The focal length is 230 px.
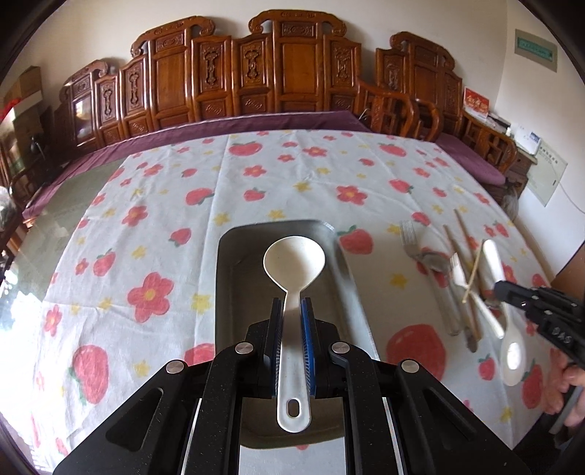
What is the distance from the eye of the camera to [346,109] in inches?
41.77

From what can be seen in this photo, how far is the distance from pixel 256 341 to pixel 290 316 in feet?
0.102

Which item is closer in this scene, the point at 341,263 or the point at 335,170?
the point at 341,263

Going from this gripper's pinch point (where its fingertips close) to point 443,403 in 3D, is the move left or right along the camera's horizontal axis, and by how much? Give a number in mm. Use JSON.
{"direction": "right", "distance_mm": 48}

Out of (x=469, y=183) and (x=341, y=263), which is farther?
(x=469, y=183)

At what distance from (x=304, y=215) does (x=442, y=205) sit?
284 millimetres

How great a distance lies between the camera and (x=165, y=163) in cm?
45.1

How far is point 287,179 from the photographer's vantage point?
392 millimetres

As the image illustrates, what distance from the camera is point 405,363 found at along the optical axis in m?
0.066

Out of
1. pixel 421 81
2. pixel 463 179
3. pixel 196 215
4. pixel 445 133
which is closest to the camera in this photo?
pixel 196 215

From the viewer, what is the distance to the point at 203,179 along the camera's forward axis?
395 millimetres

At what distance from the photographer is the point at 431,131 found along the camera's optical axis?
0.661 meters

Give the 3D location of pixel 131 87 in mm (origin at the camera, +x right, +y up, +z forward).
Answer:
(-928, 936, 788)

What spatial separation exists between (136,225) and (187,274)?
0.523ft

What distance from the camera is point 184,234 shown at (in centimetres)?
30.1

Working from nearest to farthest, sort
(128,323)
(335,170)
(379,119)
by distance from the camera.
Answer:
1. (128,323)
2. (335,170)
3. (379,119)

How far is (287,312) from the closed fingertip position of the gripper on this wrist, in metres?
0.012

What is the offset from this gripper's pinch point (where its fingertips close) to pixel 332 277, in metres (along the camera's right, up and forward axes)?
(0.046, 0.002, 0.121)

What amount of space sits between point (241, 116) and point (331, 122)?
463 millimetres

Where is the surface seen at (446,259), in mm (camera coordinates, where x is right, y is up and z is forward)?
(228, -17, 277)

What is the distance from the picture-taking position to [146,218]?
324mm

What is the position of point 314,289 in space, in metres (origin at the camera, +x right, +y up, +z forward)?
(0.025, -0.046, 0.247)

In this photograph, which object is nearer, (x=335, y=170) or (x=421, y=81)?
(x=335, y=170)

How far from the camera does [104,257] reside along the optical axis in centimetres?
26.6

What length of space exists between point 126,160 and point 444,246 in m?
0.794

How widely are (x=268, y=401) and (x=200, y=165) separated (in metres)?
0.449

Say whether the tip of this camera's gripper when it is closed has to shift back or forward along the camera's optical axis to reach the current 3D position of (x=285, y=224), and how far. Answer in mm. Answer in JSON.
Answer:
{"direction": "forward", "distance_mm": 113}
